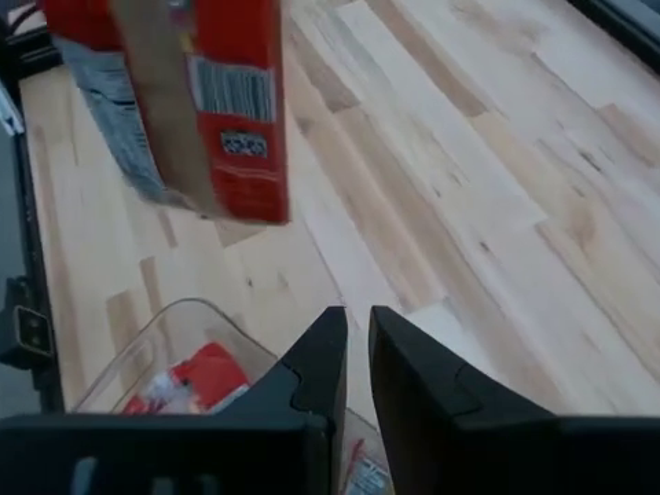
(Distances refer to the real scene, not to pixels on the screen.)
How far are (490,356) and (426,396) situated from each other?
35.1 centimetres

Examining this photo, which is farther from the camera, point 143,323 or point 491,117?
point 491,117

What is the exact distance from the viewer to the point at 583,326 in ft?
1.293

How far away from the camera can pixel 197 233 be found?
0.469 metres

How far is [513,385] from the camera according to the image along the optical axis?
1.229ft

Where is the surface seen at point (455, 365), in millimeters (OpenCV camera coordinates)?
(21, 19, 74)

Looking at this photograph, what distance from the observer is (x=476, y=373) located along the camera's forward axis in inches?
2.78

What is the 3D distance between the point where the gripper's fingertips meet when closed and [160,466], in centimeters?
7.9

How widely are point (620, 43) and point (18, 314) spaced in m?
0.728

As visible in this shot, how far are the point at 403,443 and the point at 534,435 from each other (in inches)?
1.76

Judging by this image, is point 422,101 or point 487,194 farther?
point 422,101

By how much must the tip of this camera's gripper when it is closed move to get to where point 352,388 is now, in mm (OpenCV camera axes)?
(12, 101, 268)

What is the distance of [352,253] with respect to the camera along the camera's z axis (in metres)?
0.444

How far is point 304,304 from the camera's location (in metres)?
0.422

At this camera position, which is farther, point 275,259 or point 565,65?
point 565,65

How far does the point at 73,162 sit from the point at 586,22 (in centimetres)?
67.0

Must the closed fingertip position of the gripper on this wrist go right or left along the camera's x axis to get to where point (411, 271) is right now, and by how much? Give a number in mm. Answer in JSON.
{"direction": "right", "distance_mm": 71}

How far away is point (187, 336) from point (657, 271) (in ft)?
1.442

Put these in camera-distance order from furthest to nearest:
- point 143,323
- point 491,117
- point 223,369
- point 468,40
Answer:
1. point 468,40
2. point 491,117
3. point 143,323
4. point 223,369

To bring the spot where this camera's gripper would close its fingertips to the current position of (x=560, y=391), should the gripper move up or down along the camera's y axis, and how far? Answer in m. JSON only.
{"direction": "down", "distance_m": 0.100}

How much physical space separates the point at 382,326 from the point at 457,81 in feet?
1.716

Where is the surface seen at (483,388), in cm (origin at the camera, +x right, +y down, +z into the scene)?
(2.2, 2.1, 6.6)

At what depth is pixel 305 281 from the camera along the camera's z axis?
17.09 inches

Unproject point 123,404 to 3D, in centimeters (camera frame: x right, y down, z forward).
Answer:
(-18.6, 14.2, 39.1)

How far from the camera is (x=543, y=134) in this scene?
1.631 feet

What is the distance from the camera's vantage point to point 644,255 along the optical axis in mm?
421

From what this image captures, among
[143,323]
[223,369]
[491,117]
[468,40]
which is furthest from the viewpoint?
[468,40]
